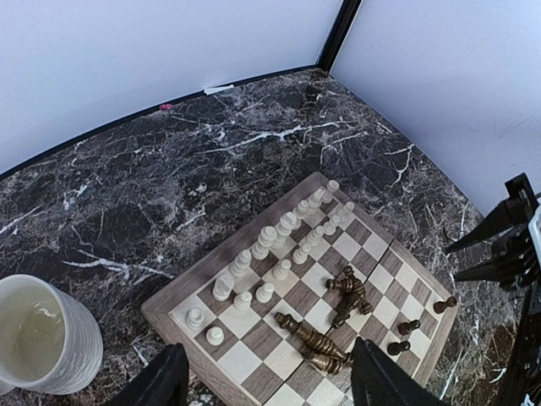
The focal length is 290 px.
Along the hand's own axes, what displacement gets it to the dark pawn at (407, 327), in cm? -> Using the gripper's own axes, the move from the fingertips to the dark pawn at (407, 327) is 15.9 cm right, 15.4 cm down and 13.8 cm forward.
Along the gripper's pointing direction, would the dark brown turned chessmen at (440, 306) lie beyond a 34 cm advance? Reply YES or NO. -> NO
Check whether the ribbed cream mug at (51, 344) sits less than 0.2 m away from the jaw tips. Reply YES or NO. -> NO
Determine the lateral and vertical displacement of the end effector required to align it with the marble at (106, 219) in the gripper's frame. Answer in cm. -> The alignment correction needed for the marble at (106, 219) in the gripper frame is 18.9 cm left and 5.4 cm down.
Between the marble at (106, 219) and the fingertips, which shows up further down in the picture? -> The fingertips are further down in the picture.
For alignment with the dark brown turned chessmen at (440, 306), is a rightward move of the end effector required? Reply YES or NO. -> YES
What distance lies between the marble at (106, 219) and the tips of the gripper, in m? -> The gap from the gripper tips to the marble at (106, 219) is around 0.288 m.
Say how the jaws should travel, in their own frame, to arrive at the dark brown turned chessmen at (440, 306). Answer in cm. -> The hand-frame displacement from the fingertips to the dark brown turned chessmen at (440, 306) is 22.3 cm right, 15.7 cm down and 16.7 cm forward.
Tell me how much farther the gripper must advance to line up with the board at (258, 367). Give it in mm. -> The board at (258, 367) lies ahead of the gripper tips, along the gripper axis, by 94 mm.
